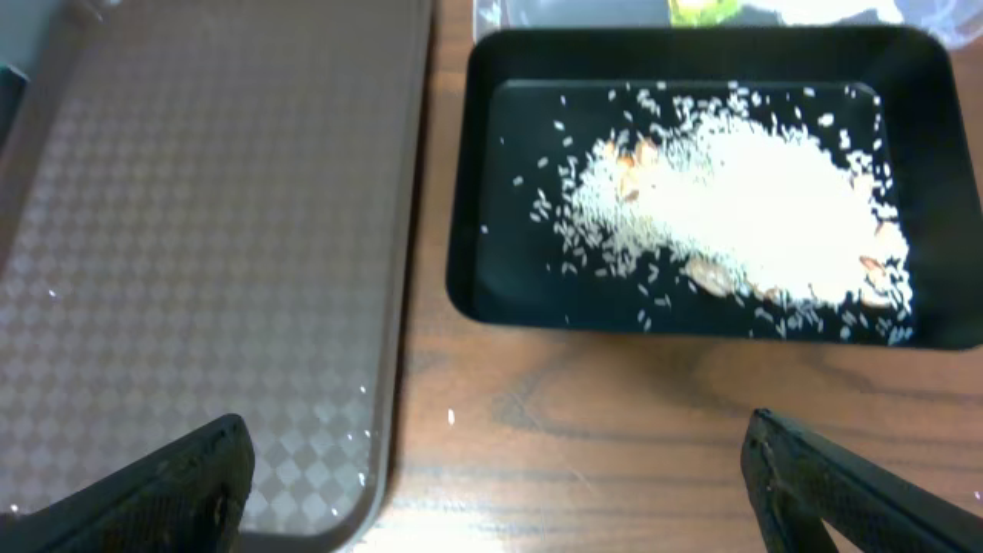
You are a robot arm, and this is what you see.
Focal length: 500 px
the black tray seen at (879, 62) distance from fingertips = 35 cm
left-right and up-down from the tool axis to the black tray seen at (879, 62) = right 24 cm and up 6 cm
